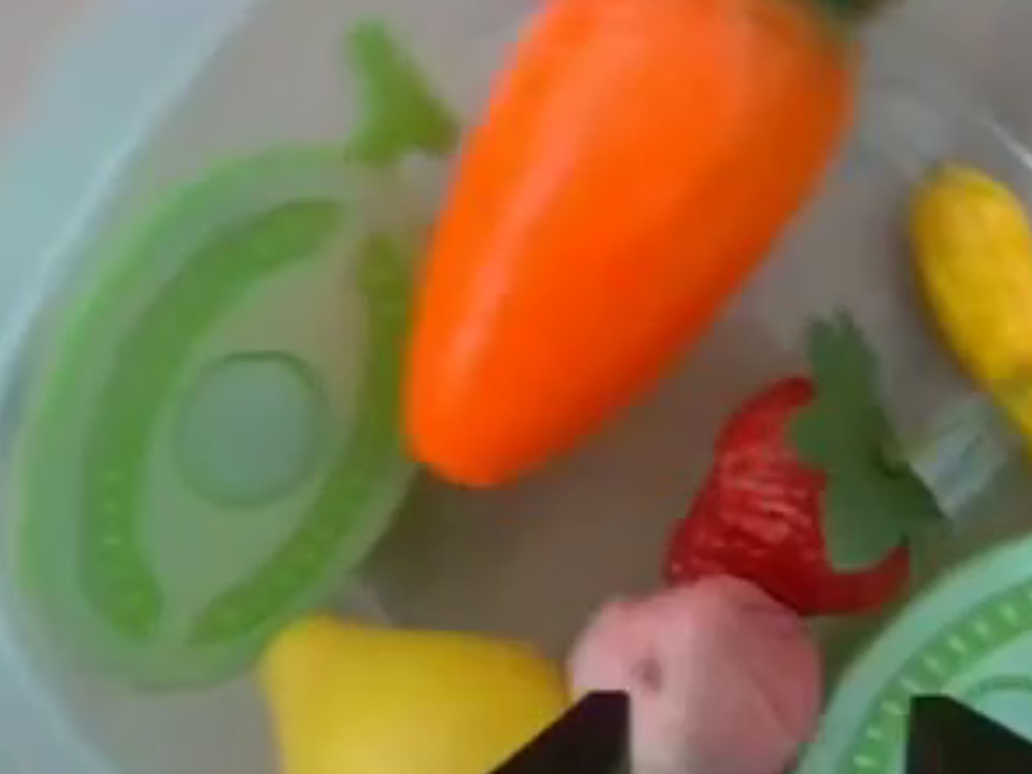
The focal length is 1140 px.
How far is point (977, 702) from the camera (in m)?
0.164
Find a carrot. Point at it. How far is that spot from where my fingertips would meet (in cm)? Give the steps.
Where the fingertips would meet: pixel (772, 741), depth ≈ 11.0 cm
Carrot: pixel (669, 106), depth ≈ 13.4 cm
Forward = object depth - fingertip depth = 13.4 - 11.0 = 2.4 cm
Right of the fingertips ≈ -1.0 cm
Down from the fingertips ≈ -7.1 cm
Distance = √(forward² + right² + down²) = √(2.4² + (-1.0)² + (-7.1)²) = 7.6 cm
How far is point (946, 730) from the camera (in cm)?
9.6
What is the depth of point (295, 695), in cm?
16.5
